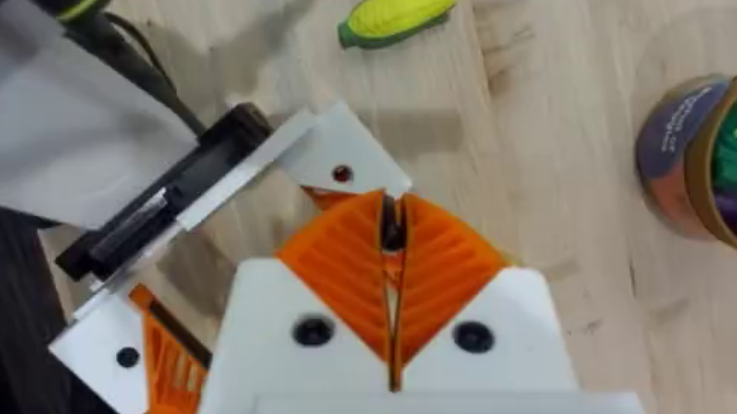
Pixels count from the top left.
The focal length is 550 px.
Q1. What's the spatial distance between the spot at (542, 177) and the spot at (577, 256)?
[a] 35.8 centimetres
[b] 3.4 centimetres
[c] 16.3 centimetres
[d] 7.4 centimetres
A1. d

Q2. Find the real distance, not the image one, between the spot at (0, 372) and the spot at (230, 106).
[a] 120.2 centimetres
[b] 203.2 centimetres
A2. a

Q3. what is distance of the spot at (0, 372) to the camera
[a] 126.7 centimetres
[b] 64.0 centimetres
[c] 32.4 centimetres
A3. a

